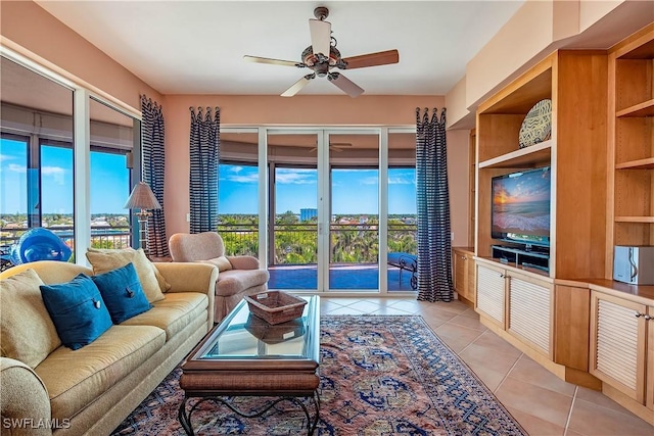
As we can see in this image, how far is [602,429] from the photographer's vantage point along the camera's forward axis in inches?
72.2

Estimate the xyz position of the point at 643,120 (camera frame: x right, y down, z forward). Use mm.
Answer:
(2289, -702, 2326)

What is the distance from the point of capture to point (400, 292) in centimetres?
480

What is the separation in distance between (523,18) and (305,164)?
3.09 m

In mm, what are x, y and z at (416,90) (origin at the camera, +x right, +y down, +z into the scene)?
(1230, -1757, 4422)

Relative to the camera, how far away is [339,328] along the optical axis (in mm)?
3387

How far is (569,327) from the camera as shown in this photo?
2.35 metres

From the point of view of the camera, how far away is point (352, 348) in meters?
2.87

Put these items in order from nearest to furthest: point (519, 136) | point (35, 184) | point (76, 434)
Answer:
point (76, 434), point (35, 184), point (519, 136)

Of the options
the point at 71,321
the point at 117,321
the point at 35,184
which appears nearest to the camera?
the point at 71,321

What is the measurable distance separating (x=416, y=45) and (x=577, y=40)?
136cm

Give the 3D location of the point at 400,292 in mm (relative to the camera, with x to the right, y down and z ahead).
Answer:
(1092, 1115, 4805)

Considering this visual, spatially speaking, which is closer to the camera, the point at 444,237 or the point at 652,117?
the point at 652,117

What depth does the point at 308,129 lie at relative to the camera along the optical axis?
15.7ft

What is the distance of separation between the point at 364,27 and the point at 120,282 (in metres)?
2.89

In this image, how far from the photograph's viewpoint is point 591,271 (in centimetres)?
244

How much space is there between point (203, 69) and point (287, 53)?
3.60ft

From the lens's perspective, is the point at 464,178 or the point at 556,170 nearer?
the point at 556,170

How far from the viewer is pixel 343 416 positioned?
1925mm

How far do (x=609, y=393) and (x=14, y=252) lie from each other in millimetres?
4455

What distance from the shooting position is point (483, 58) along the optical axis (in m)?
3.23

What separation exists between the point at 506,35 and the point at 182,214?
14.4 feet
